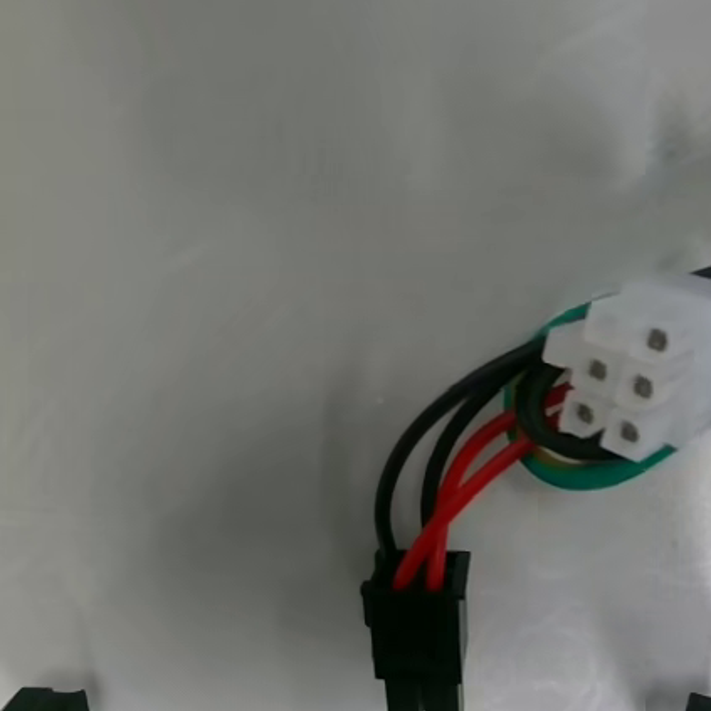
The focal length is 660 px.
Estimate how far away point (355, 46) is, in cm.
7.8
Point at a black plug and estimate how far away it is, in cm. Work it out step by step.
Position in the image: (419, 649)
Edge pixels: (371, 644), (463, 648)
Size in the image = √((463 − 371)² + (648 − 644)²) = 92 px
Real size ≈ 1.3 cm
Depth = focal length × real size / size in the image = 660 × 1.3 / 92 = 9.3 cm
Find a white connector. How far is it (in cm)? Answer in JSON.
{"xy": [647, 365], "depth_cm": 5.4}
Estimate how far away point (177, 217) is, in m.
0.085
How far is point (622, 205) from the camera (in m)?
0.084
